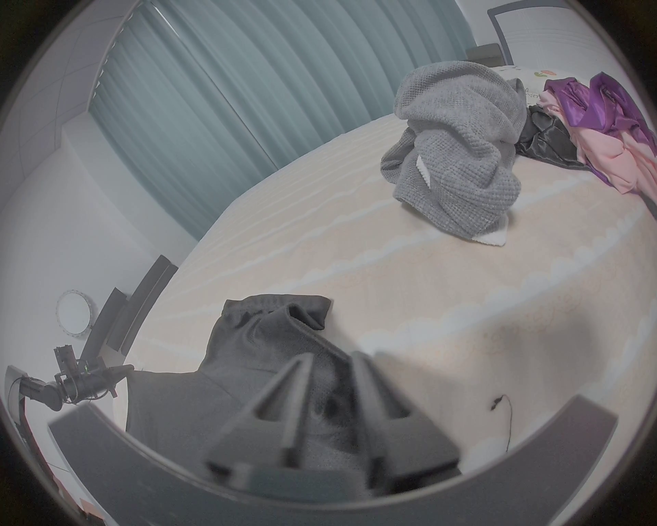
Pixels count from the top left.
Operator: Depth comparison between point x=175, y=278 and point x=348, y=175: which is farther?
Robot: point x=175, y=278
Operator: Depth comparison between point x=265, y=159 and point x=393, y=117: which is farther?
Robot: point x=265, y=159
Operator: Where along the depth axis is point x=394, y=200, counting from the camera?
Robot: 19.4 cm
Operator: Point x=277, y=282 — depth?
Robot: 20.4 cm
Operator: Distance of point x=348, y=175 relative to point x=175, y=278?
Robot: 82.9 cm
